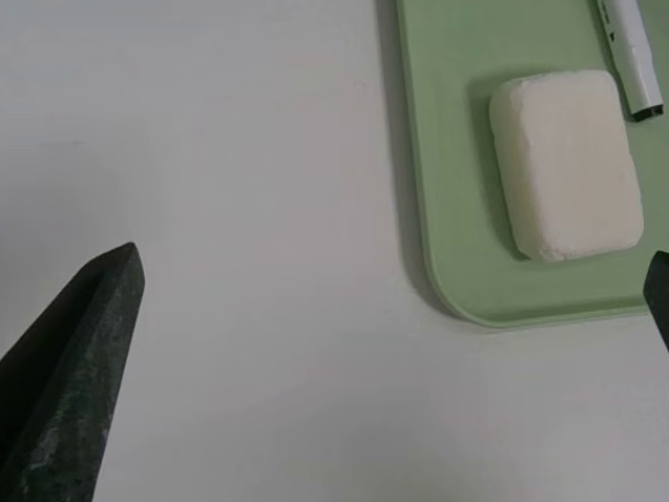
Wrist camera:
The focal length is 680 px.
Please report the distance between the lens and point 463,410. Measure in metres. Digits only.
0.309

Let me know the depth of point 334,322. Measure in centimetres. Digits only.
29.8

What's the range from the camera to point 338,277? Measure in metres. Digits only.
0.301

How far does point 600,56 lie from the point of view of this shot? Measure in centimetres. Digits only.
35.2

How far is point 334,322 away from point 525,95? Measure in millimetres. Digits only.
133

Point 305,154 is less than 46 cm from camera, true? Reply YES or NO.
YES

